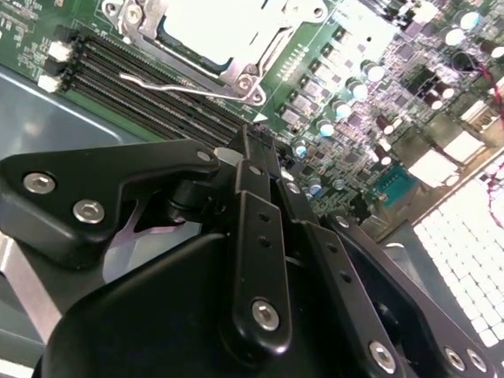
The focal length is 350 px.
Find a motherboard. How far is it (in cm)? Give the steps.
Location: (366, 62)
Opposite edges: (45, 91), (497, 91)
Size in pixels = 497 - 45 = 452 px
Physical size ~ 24.6 cm
Distance = focal length * physical size / size in pixels = 350 * 24.6 / 452 = 19.0 cm
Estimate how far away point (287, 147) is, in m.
0.217
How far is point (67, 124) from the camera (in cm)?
19.9
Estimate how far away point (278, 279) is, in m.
0.074
